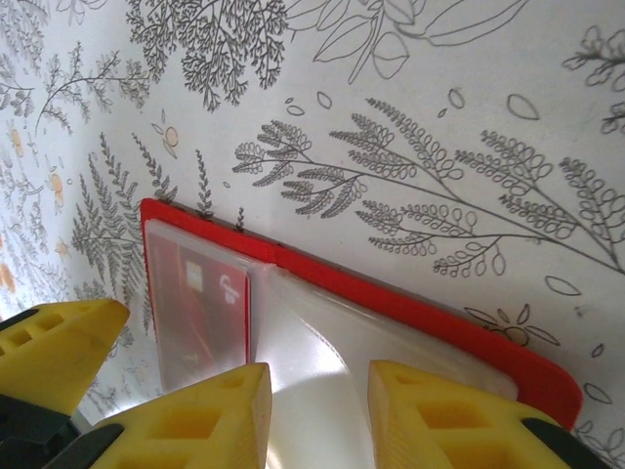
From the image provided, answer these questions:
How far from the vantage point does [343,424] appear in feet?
0.38

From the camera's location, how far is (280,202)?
0.12 meters

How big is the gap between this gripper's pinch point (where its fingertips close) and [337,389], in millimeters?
25

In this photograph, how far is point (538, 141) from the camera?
0.07 m

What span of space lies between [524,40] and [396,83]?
0.03 meters

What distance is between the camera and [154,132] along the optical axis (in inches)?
5.94

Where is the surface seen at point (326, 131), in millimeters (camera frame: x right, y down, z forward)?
(3, -28, 103)

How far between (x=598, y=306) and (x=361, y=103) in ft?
0.22

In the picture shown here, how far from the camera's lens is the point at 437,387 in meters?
0.07

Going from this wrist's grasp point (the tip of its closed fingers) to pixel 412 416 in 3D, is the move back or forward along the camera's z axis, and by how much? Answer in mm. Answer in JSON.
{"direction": "back", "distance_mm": 28}

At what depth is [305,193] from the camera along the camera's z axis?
112 mm

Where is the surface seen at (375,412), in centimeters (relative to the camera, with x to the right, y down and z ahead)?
(1.4, 4.0, 8.5)

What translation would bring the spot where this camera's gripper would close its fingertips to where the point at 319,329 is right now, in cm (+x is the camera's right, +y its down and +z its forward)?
(0.0, -0.7, 2.0)

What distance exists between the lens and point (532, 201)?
0.08 meters

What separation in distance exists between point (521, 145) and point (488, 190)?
0.01 m

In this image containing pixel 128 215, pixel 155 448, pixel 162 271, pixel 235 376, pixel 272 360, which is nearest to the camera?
pixel 155 448

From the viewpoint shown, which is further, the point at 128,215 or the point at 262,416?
the point at 128,215

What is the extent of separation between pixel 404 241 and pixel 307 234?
3.2cm

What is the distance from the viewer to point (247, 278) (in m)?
0.12

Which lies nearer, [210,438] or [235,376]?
[210,438]

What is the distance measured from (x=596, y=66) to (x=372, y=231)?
0.186ft

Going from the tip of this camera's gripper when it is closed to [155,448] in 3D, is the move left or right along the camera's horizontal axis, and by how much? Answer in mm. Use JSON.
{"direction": "left", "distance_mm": 26}

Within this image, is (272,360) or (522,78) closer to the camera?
(522,78)

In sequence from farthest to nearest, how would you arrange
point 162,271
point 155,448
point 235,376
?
point 162,271, point 235,376, point 155,448

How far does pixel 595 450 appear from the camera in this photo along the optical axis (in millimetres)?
81

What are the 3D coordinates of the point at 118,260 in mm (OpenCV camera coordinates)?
(-102, 14, 197)
